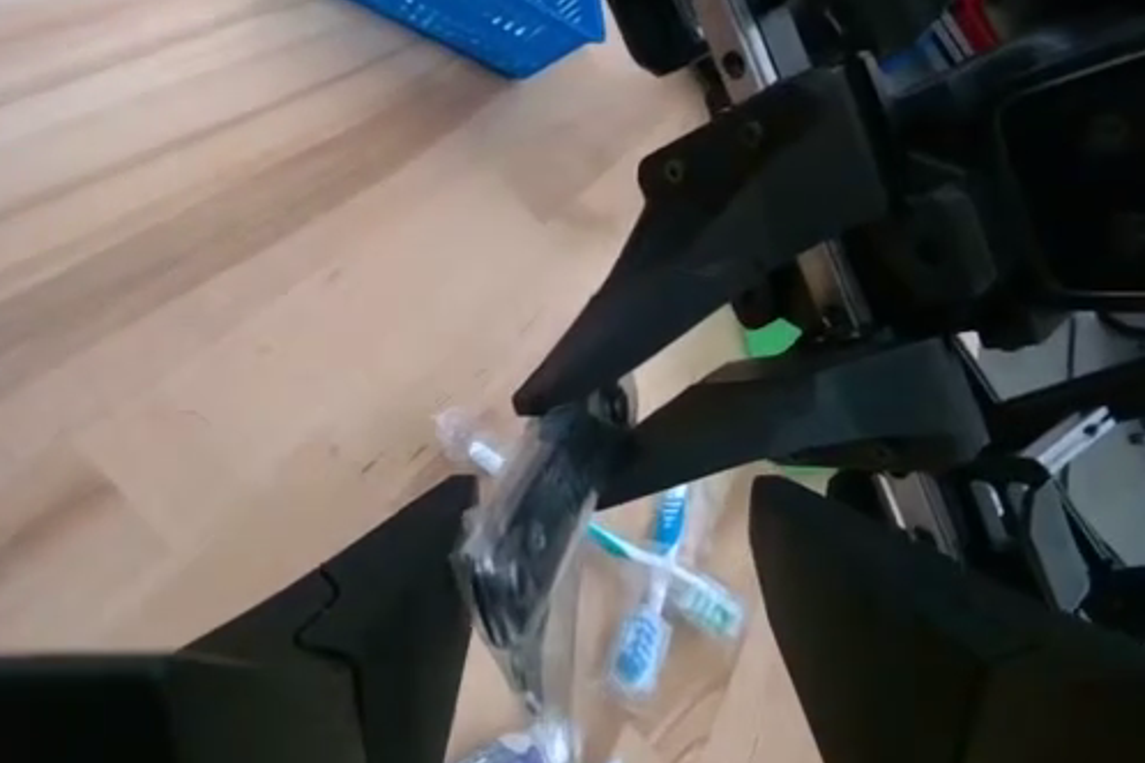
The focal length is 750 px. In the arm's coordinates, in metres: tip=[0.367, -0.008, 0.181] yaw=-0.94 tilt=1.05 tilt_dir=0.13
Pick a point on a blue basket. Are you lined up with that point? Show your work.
Blue basket: at (512, 12)
Where the gripper would land if lowered vertically: (585, 528)
Offset right in the picture ≈ 0.061 m, after correcting for the viewing angle (in raw pixels, the point is left of the landing spot)
Offset up in the picture ≈ 0.314 m
Picture right, in the arm's axes = (cos(yaw), sin(yaw)) = (cos(-0.94), sin(-0.94)) = (0.590, -0.808)
Picture up, in the arm's axes = (-sin(yaw), cos(yaw)) = (0.808, 0.590)
Move = offset right × picture right + offset up × picture up = 0.061 × (0.590, -0.808) + 0.314 × (0.808, 0.590) = (0.290, 0.136) m
Target = tip + move = (0.367, -0.008) + (0.290, 0.136) = (0.657, 0.128) m
Distance to move = √(0.290² + 0.136²) = 0.320 m
Lined up (within 0.02 m)? 0.320 ≥ 0.02, so no
